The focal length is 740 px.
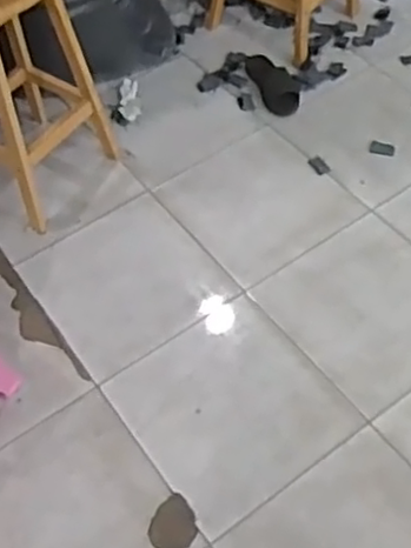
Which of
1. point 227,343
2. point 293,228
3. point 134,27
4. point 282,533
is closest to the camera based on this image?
point 282,533

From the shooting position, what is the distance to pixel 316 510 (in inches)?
55.90

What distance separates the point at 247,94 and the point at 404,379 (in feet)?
3.064

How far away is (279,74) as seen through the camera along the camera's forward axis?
6.918 feet

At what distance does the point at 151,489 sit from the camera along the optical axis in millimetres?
1458

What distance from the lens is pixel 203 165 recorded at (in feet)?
6.452

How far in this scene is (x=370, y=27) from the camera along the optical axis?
2.239 metres

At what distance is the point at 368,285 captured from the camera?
170.8cm

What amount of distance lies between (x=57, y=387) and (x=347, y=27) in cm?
139.4

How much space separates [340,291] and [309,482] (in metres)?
0.446

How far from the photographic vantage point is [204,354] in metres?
1.614

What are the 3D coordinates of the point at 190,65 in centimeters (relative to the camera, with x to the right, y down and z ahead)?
(-4.5, -61.4, 214.8)

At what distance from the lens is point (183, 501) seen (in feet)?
4.743

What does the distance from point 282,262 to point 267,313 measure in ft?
0.481

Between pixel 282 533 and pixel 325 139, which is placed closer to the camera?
pixel 282 533

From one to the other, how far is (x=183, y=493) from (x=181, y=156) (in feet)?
2.924

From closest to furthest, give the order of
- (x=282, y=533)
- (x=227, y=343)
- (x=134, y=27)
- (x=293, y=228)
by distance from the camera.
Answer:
(x=282, y=533) < (x=227, y=343) < (x=293, y=228) < (x=134, y=27)

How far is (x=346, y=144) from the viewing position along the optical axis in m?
1.979

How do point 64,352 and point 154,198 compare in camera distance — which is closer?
point 64,352

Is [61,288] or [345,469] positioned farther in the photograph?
[61,288]

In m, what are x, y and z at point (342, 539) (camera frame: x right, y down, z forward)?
(0.245, 0.476, 1.386)

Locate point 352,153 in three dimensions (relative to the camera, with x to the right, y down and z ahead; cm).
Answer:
(38.7, -31.9, 196.1)

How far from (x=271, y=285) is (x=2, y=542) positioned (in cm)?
77.2
